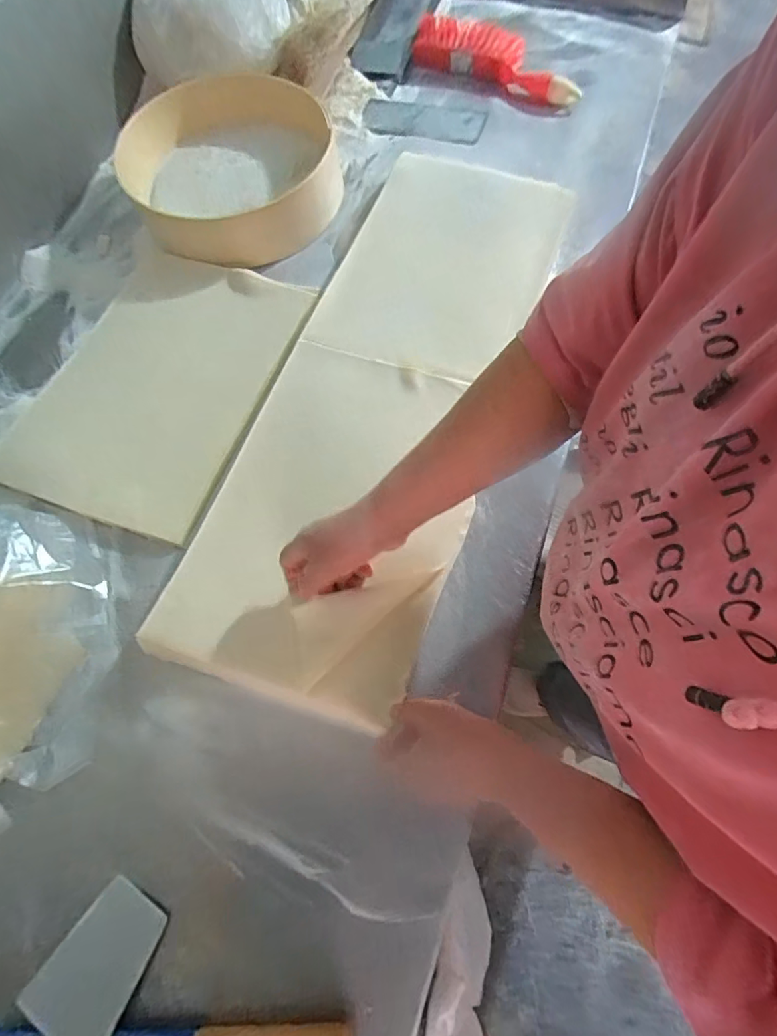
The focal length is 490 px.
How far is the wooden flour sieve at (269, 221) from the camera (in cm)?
71.5
